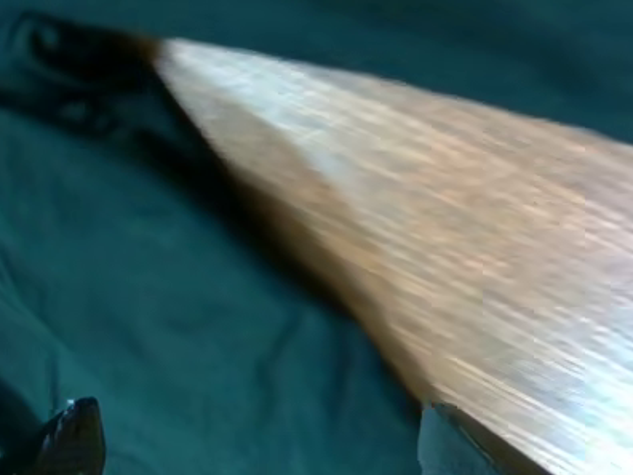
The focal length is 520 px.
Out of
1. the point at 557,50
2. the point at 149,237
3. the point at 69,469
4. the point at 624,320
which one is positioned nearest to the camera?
the point at 69,469

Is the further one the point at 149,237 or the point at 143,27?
the point at 149,237

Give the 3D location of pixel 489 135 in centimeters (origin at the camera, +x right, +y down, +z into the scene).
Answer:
(4.6, -2.7, 14.2)

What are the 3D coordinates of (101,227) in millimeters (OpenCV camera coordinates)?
(-86, -4, 201)

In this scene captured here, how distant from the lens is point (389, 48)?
0.141 meters

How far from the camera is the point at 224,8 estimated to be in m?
0.153

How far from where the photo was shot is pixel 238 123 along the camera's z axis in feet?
0.546

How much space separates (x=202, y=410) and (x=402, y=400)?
8.4 centimetres

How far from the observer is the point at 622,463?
0.550 ft

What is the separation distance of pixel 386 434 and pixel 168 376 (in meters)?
0.092

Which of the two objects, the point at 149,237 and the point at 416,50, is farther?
the point at 149,237

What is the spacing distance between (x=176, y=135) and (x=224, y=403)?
0.108m

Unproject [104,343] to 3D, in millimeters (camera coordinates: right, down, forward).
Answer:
(-94, 47, 224)

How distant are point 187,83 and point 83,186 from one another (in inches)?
2.47

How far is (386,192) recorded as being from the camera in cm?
15.9

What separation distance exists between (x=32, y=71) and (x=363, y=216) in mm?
133

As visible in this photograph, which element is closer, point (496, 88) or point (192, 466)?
point (496, 88)

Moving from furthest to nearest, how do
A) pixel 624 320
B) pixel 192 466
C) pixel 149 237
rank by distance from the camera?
pixel 192 466 → pixel 149 237 → pixel 624 320

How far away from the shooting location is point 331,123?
0.156 m

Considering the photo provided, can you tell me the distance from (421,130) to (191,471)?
18.2cm

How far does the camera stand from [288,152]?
0.539 feet

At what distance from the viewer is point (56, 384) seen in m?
0.253

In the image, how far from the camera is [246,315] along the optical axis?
7.49 inches
